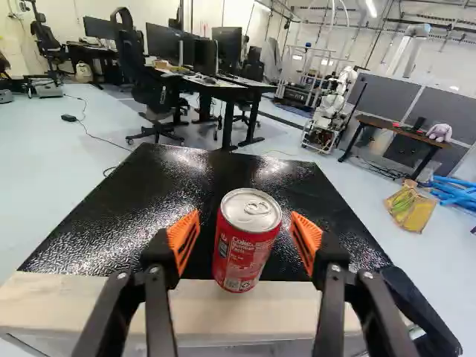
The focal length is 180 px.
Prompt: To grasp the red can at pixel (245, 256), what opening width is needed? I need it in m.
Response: 0.051m

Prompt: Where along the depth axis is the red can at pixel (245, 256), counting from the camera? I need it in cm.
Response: 15.1cm

